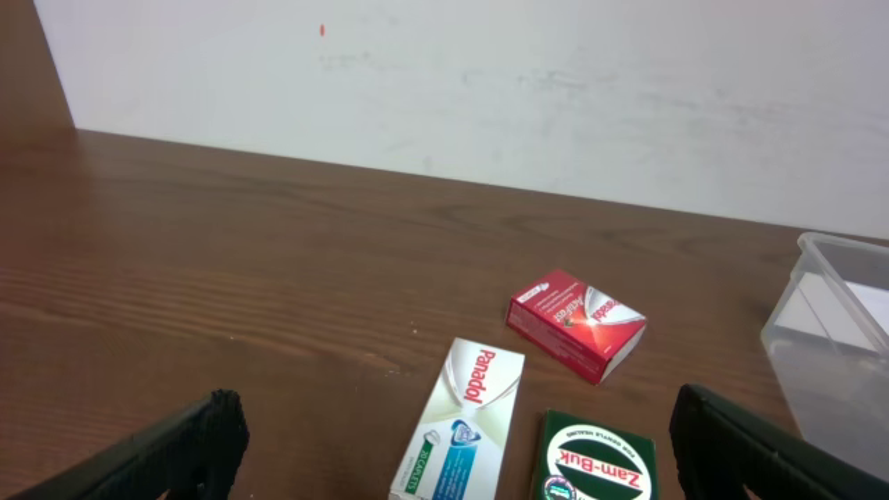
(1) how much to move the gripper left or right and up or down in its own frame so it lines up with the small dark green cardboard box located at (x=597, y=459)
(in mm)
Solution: 84 mm to the right, 141 mm down.
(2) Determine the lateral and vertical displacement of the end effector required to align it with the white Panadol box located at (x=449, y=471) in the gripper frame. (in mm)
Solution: 1 mm to the right, 131 mm down.
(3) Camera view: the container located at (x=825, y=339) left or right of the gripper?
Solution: Right.
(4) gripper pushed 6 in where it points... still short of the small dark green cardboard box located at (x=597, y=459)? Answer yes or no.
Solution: No.
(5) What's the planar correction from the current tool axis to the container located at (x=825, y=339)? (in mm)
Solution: 254 mm to the right, 113 mm down.
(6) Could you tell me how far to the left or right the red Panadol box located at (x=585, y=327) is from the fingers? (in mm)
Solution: 103 mm to the right.
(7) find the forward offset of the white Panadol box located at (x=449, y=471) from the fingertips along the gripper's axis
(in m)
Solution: About 0.087 m.
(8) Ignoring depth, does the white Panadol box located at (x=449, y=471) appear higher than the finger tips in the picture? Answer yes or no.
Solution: No.
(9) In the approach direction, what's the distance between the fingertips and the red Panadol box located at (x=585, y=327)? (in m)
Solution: About 0.207 m.
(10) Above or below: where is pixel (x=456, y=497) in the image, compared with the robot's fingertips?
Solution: Below.
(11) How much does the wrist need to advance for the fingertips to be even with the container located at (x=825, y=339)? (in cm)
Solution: About 17.3 cm.
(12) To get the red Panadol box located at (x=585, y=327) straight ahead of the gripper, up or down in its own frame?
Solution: Down.
